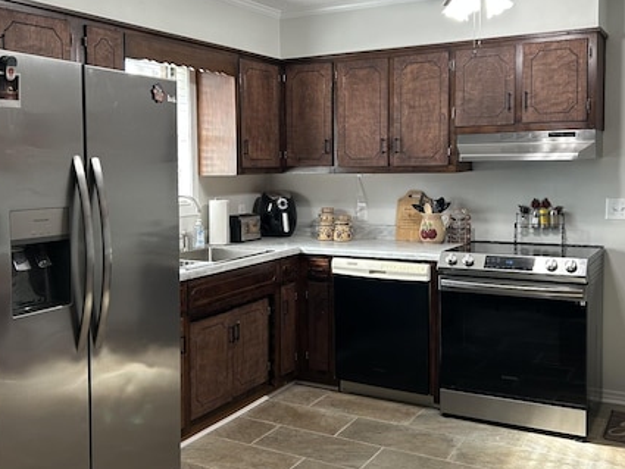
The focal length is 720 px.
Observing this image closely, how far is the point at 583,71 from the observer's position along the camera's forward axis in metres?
3.87

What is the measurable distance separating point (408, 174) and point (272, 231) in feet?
3.36

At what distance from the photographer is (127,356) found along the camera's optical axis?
2811mm

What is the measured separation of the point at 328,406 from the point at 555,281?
4.84 ft

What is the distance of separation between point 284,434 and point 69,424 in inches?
57.6

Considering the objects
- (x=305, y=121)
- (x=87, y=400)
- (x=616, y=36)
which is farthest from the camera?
(x=305, y=121)

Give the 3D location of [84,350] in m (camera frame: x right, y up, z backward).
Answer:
(-0.83, -0.42, -2.61)

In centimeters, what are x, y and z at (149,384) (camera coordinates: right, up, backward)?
(-66, -61, -293)

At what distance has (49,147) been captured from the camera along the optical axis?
2.43 m

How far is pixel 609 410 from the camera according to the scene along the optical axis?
163 inches

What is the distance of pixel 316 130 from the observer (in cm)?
472

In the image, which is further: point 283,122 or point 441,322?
point 283,122

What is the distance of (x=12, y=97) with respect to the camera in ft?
7.51

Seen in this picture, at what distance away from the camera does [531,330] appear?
150 inches

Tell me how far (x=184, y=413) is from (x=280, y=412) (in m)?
0.67

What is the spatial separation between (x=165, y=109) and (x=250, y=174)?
175cm

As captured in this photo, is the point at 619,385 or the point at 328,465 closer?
the point at 328,465

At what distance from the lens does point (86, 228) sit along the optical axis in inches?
100

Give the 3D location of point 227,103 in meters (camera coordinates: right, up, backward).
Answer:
(-0.54, 0.83, -4.49)

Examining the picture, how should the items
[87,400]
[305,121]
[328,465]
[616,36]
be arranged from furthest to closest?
[305,121] > [616,36] > [328,465] > [87,400]

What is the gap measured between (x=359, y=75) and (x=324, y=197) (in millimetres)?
944

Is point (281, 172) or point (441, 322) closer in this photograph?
point (441, 322)

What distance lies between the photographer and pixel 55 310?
2495mm
